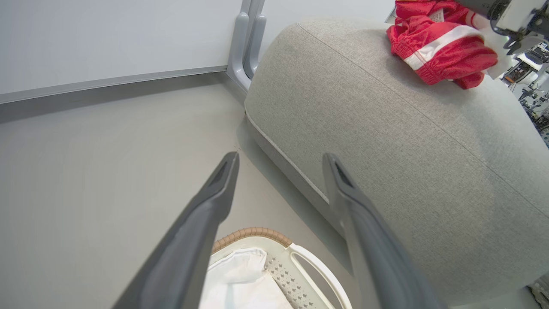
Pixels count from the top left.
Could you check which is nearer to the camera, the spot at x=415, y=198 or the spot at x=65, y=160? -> the spot at x=415, y=198
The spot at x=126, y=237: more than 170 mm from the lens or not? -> yes
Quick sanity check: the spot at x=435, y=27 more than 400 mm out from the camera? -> no
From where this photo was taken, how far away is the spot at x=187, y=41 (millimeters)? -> approx. 506 mm
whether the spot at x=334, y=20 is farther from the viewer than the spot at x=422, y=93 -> yes
